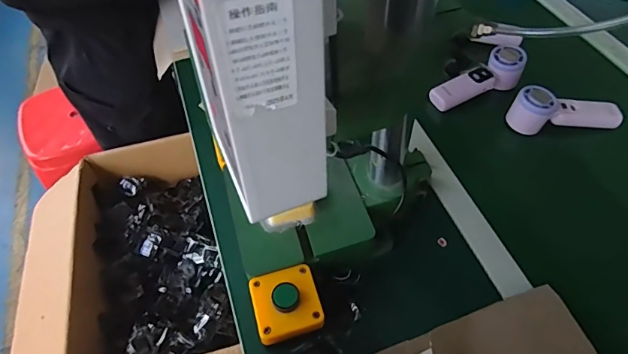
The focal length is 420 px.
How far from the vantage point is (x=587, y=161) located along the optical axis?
77.0 cm

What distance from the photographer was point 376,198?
1.676ft

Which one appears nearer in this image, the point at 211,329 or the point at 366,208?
the point at 366,208

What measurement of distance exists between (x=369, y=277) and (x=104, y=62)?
2.147ft

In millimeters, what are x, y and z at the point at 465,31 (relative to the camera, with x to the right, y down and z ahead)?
(130, -125, 352)

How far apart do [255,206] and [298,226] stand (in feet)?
0.890

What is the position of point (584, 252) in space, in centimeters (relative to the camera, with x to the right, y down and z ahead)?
(48.7, 13.7, 73.9)

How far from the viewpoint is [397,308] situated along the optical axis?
0.486 m

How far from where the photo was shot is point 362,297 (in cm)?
49.0

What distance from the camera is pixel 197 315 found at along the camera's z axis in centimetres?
77.2

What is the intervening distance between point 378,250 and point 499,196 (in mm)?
518

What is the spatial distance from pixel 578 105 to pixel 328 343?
20.02 inches

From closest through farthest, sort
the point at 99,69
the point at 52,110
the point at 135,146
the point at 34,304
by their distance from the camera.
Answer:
the point at 34,304
the point at 99,69
the point at 135,146
the point at 52,110

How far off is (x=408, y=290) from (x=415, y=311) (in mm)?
25

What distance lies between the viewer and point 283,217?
487 millimetres

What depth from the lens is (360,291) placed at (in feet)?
1.615

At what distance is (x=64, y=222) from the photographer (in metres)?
0.772

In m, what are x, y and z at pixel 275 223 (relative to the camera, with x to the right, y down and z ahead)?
(-0.044, 0.054, 0.487)

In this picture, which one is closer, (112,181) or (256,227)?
(256,227)

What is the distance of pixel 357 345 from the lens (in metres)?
0.465

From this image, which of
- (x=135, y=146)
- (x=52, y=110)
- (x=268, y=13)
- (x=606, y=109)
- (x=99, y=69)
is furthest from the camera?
(x=52, y=110)

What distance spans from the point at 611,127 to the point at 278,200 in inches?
24.40

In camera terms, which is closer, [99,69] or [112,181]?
[99,69]
